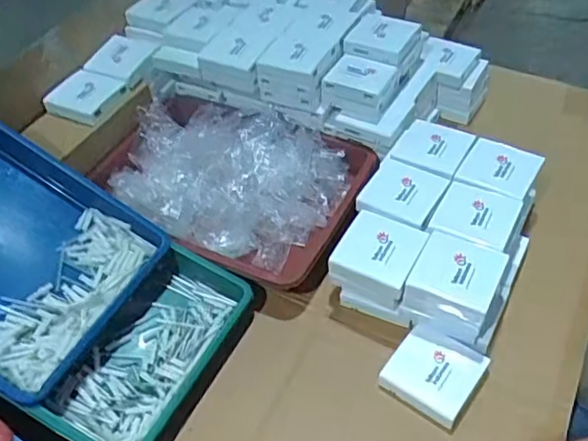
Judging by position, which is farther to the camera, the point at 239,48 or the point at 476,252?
the point at 239,48

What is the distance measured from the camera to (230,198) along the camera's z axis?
28.58 inches

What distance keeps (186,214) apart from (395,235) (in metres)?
0.270

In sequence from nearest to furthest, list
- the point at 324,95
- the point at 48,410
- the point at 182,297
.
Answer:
1. the point at 48,410
2. the point at 182,297
3. the point at 324,95

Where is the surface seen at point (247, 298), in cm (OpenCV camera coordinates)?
(-5.2, 8.8, 64.5)

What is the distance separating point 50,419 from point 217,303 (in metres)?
0.209

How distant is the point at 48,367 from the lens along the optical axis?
56.9cm

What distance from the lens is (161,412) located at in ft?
1.919

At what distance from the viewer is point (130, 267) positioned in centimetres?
64.4

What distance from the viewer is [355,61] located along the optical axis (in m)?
0.767

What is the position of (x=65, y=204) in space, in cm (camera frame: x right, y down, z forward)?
(-27.0, -1.9, 67.7)

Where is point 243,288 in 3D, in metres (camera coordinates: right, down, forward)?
(-0.058, 0.078, 0.655)

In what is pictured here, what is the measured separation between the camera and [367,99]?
2.430ft

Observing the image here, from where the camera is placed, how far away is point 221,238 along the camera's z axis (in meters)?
0.705

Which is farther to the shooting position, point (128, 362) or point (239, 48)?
point (239, 48)

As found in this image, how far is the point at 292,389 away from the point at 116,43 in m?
0.544

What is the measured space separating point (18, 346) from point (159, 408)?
155 millimetres

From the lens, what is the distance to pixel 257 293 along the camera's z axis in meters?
0.690

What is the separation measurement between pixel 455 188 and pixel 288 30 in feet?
1.029

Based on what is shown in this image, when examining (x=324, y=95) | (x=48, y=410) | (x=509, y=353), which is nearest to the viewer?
(x=48, y=410)

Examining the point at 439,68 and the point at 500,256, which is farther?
the point at 439,68

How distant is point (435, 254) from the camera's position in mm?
613

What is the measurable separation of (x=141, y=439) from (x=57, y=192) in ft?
0.998
